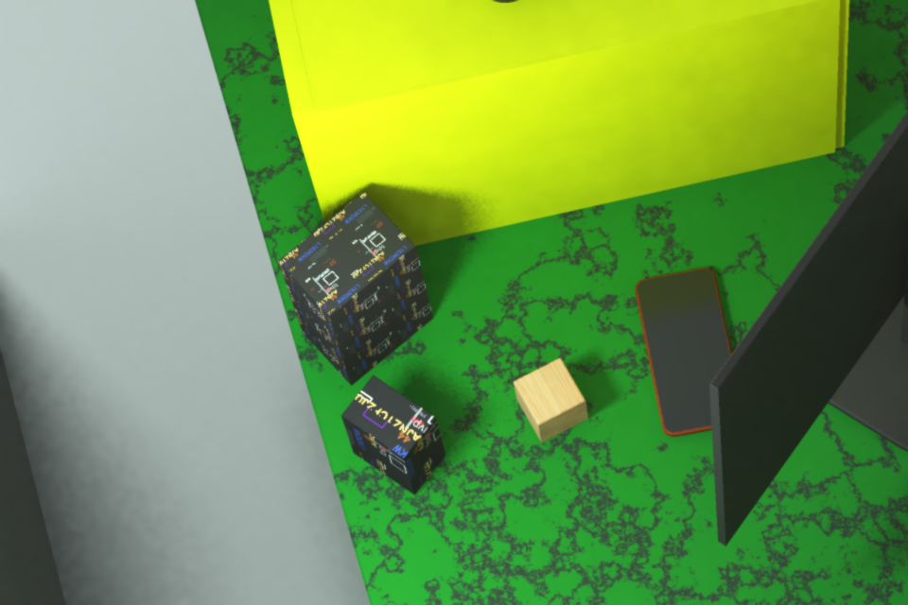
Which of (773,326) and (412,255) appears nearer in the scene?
(773,326)

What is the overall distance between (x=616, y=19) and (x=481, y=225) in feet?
1.083

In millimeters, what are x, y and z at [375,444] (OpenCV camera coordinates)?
(-68, 123, 3073)

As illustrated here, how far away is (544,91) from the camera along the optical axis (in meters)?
2.990

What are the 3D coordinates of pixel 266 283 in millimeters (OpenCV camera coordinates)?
(-208, -21, 3952)

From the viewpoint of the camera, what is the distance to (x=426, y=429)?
305.4 centimetres

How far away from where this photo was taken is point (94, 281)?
3.970m

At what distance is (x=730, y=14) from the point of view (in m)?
2.942

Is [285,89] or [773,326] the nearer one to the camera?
[773,326]

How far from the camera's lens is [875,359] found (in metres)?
3.135

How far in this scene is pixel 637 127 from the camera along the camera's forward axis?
3091mm

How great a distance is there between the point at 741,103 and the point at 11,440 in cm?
104.2

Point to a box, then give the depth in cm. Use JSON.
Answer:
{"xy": [357, 287], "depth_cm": 303.2}

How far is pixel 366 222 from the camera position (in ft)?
10.021

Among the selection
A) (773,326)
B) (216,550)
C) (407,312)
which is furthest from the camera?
(216,550)

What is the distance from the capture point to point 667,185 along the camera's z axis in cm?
321.7

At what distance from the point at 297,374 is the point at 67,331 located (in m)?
0.264

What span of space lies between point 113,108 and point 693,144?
108.5 centimetres
